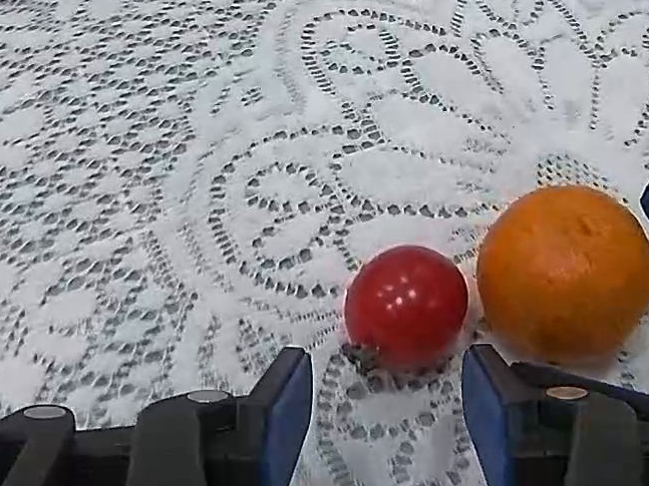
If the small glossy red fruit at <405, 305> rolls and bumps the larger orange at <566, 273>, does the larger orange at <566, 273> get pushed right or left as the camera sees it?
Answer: right
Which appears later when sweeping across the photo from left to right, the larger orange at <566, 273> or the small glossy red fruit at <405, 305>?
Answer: the larger orange
